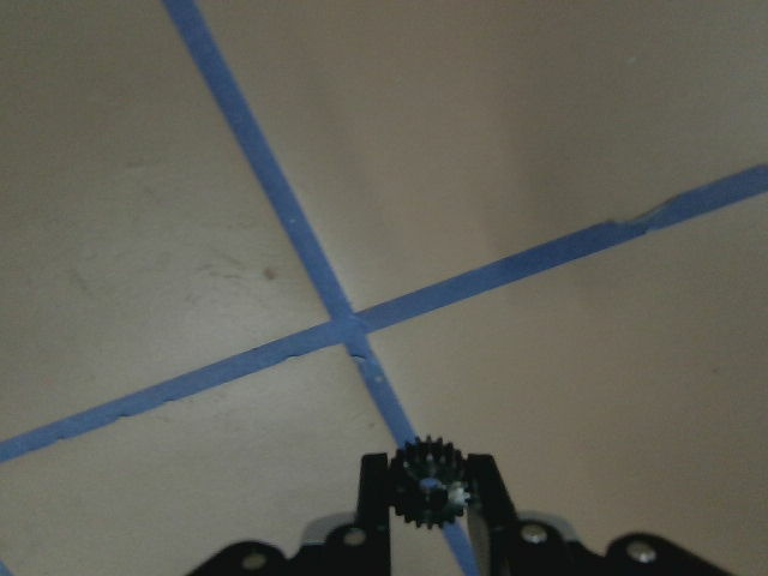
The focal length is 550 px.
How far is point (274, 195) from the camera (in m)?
0.203
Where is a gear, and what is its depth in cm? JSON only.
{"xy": [430, 495], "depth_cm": 14.5}
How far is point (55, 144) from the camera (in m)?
0.203
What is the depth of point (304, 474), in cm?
25.0
